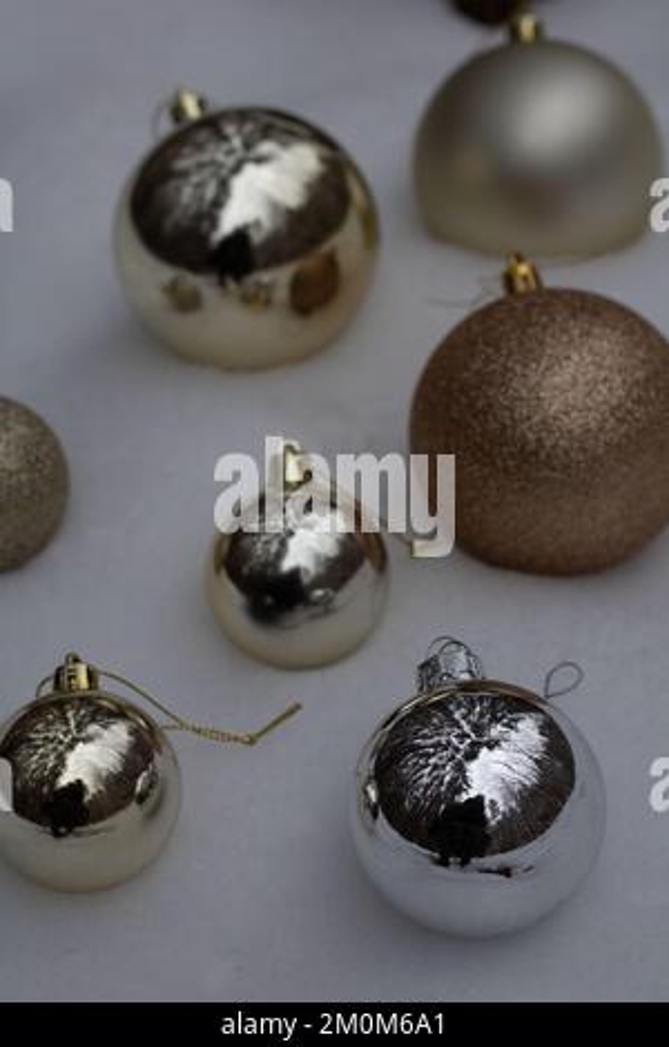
What would you say the width of the gold christmas bauble at (246, 237) is, in centimetres?
7.3
Say the depth of the ornament metal cap at (447, 664). Measure in centimetres.
63.0
Determine whether the reflective silver ornament at (476, 803) or the gold christmas bauble at (246, 237) is closer to the camera.
reflective silver ornament
Please report the distance between the lens and the ornament hanging loop at (92, 680). Measure in centimetres.
63.4
Can you estimate how wide the ornament metal cap at (447, 664) actually is, in centimetres?
1.5
What's the minimum gripper opening that fits around the reflective silver ornament at (476, 803), in centimetres?
5.7
